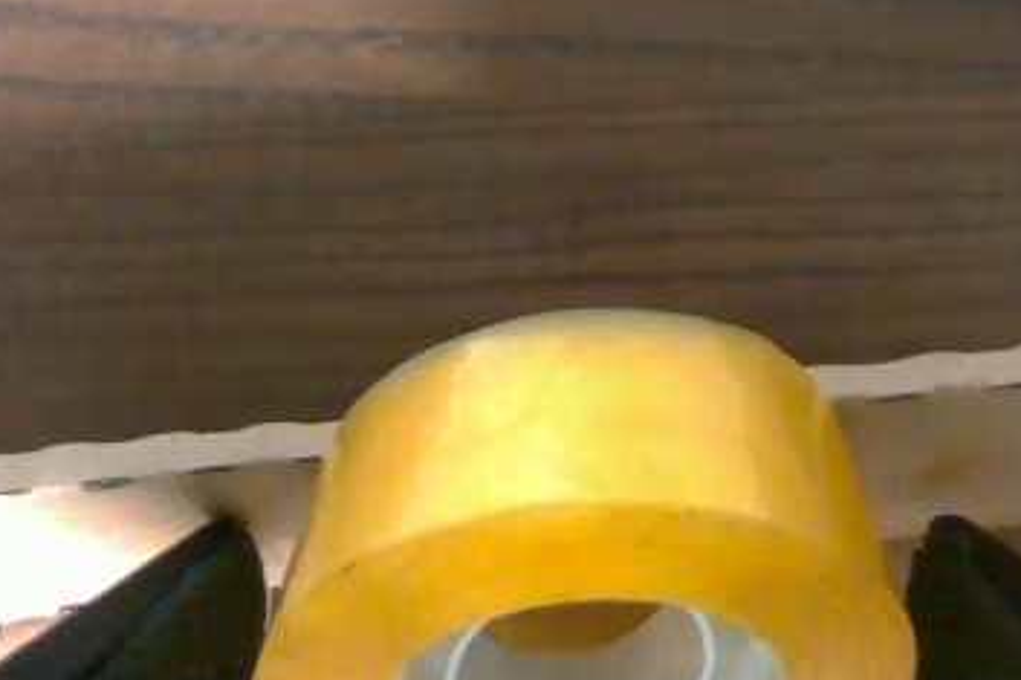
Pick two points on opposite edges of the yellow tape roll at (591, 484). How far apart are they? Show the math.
True span ≈ 4.1 cm
Opposite edges: (302, 544), (877, 544)
Span in pixels = 877 - 302 = 575 px
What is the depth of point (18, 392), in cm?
16.2
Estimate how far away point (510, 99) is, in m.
0.157
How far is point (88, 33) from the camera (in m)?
0.162
